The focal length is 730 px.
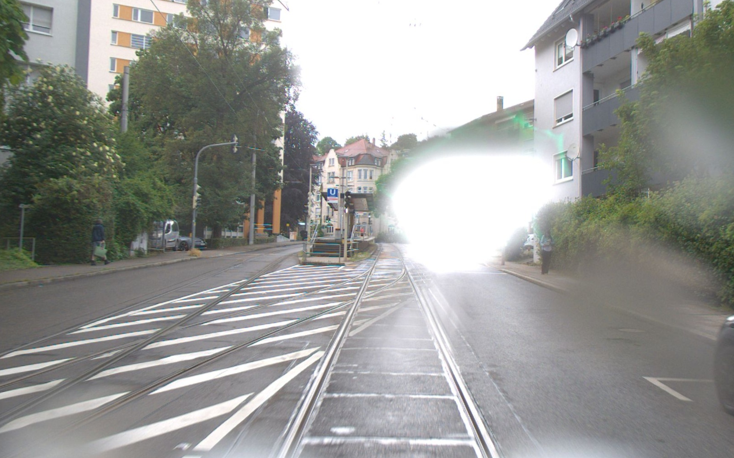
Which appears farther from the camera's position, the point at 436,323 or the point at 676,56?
the point at 676,56

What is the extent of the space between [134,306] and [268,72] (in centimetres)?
4012

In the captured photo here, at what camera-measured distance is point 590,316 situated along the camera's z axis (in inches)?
571

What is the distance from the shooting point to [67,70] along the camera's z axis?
32.6m

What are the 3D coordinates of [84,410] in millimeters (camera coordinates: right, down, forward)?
(-2334, 1429, 6153)

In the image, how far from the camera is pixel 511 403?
265 inches

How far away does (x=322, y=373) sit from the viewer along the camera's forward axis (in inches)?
312

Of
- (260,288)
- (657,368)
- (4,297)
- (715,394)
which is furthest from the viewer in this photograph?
(260,288)

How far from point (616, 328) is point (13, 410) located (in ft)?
31.6

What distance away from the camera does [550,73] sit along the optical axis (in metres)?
37.1

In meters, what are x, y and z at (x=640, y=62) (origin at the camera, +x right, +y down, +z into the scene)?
(11.05, -6.42, 29.23)

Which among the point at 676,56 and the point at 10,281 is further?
the point at 676,56

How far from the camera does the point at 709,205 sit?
49.2ft

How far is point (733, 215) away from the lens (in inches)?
569

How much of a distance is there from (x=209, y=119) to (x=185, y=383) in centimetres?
4825

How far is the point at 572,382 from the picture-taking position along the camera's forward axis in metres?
7.72

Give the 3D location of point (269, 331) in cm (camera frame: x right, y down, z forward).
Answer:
(-147, 148, 1114)

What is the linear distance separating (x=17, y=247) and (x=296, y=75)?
2696 cm

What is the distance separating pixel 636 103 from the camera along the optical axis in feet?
77.4

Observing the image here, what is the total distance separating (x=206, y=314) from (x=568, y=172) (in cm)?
2900

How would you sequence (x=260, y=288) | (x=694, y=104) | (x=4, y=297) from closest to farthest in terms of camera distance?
(x=4, y=297) < (x=260, y=288) < (x=694, y=104)

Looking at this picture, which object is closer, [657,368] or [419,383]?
[419,383]

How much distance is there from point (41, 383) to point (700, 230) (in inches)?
544
